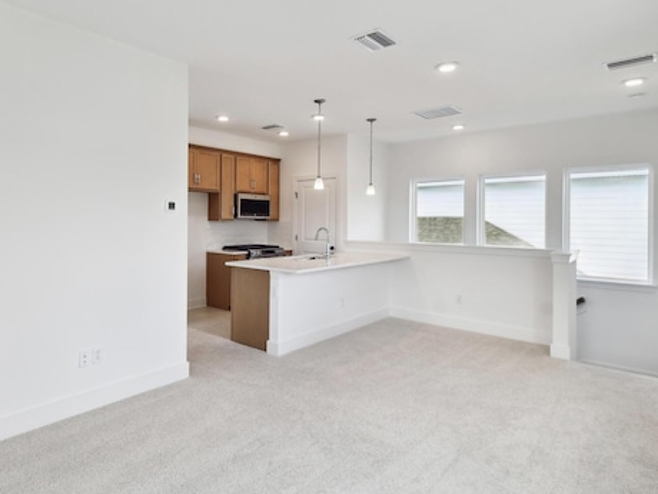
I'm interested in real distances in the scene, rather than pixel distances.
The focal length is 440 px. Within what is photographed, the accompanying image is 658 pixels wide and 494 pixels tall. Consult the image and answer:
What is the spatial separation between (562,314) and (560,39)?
8.53 feet

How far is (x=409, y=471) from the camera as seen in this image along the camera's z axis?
2484 millimetres

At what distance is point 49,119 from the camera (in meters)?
2.64

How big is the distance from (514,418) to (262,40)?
321 centimetres

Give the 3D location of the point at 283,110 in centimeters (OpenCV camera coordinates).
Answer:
(-55, -163, 512)

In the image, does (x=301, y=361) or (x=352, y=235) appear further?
(x=352, y=235)

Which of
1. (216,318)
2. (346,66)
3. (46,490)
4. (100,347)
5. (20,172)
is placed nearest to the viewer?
(46,490)

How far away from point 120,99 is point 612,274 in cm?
590

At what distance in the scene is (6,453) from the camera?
7.75ft

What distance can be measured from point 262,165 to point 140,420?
16.0ft

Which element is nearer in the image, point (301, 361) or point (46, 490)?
point (46, 490)

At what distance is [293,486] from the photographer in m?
2.27

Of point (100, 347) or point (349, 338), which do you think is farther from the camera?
point (349, 338)

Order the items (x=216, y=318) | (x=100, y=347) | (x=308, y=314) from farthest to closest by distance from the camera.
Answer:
(x=216, y=318), (x=308, y=314), (x=100, y=347)

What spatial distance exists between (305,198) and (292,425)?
15.2 feet

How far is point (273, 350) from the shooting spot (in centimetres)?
436

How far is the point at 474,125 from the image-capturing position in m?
6.21

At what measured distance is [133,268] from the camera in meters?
3.20

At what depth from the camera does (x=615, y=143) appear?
574cm

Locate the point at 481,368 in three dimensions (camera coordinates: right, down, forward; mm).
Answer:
(1367, 1104, 4238)

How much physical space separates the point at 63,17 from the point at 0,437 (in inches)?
105

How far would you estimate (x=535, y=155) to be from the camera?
20.5 feet

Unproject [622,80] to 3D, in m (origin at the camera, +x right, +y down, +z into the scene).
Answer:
(2.70, -1.56, 4.34)
